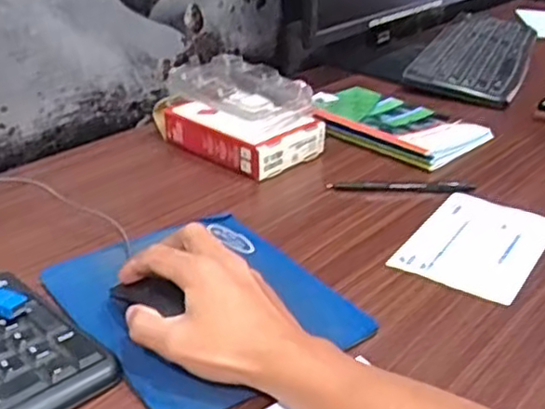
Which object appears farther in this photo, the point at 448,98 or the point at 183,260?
the point at 448,98

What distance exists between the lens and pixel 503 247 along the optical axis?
62.1 centimetres

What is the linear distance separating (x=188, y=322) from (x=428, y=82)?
63.3 centimetres

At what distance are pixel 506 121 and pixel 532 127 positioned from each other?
33mm

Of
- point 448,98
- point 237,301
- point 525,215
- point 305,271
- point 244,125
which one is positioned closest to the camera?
point 237,301

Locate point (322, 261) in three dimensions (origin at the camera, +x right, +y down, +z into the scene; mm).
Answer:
(42, 48, 597)

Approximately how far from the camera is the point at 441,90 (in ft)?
3.114

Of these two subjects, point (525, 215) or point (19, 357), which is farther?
point (525, 215)

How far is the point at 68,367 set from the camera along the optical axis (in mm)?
451

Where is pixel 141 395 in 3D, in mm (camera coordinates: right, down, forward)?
(-81, 119, 447)

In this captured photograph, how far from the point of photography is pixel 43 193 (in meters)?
0.626

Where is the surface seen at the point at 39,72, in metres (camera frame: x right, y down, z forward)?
(-0.241, -0.136, 0.767)

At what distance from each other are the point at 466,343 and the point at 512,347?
1.36 inches

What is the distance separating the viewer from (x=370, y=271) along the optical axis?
1.884ft

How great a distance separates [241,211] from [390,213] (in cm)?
15.8

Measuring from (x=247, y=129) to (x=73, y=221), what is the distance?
0.197 meters

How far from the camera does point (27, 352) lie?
457mm

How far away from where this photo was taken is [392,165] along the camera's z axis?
76.4cm

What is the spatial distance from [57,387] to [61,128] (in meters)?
0.437

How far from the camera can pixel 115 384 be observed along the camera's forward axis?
1.482 feet

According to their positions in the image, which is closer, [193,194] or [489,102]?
[193,194]

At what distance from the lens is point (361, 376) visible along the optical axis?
397 millimetres

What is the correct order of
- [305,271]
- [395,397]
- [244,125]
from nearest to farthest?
[395,397] < [305,271] < [244,125]
